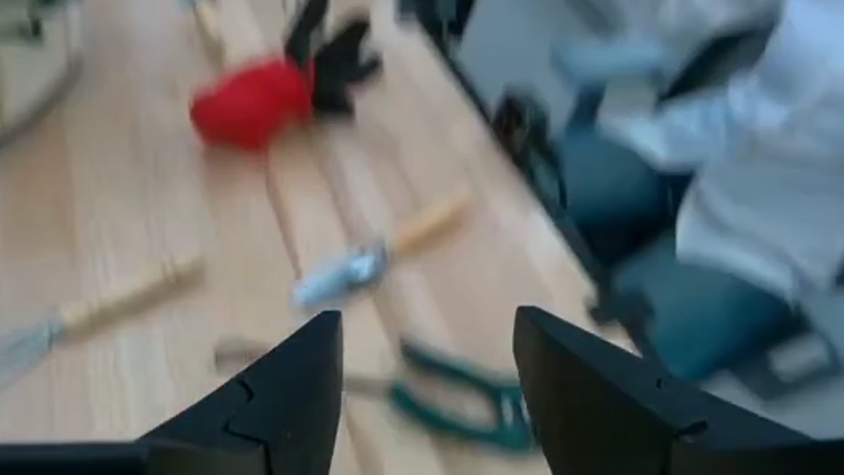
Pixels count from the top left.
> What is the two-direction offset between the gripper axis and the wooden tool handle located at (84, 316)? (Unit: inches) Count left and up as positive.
+7.6, -4.0
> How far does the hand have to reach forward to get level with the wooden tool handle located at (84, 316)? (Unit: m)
0.190
